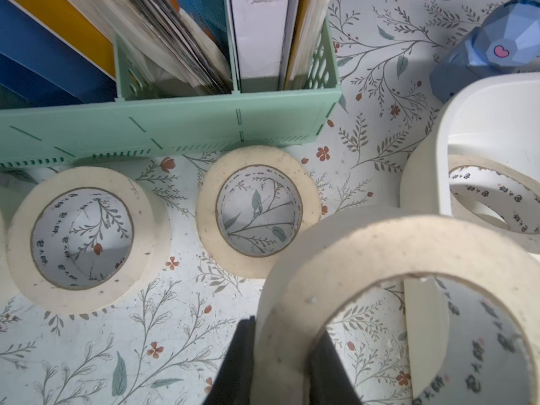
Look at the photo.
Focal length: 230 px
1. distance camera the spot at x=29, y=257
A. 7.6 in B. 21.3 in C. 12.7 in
A. 7.6 in
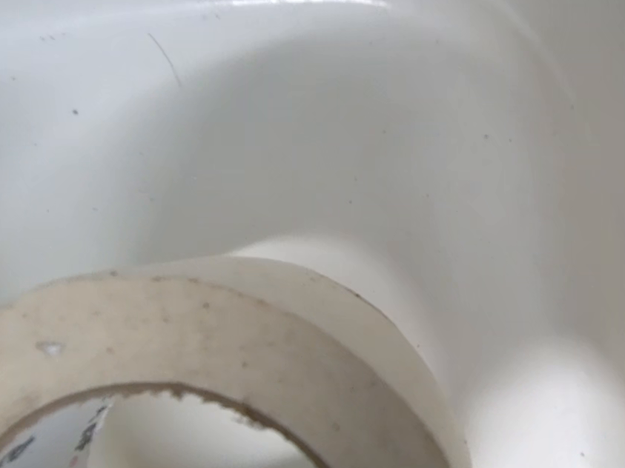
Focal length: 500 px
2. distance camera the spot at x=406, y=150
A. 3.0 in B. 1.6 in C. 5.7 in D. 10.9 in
C. 5.7 in
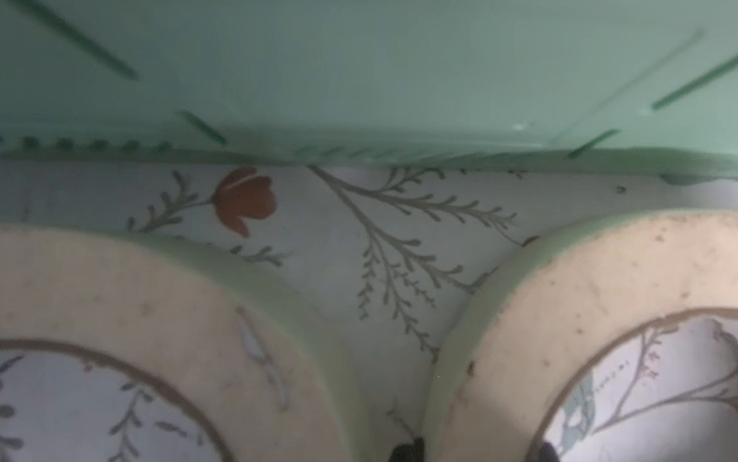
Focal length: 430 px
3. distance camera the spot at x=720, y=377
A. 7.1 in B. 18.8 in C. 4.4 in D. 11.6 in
C. 4.4 in
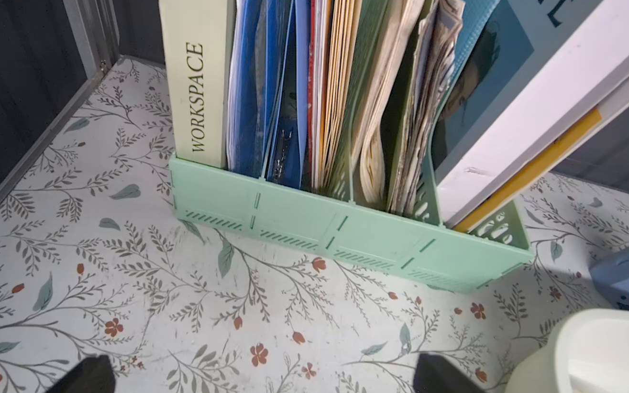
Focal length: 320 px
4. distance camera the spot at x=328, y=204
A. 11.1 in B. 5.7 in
A. 11.1 in
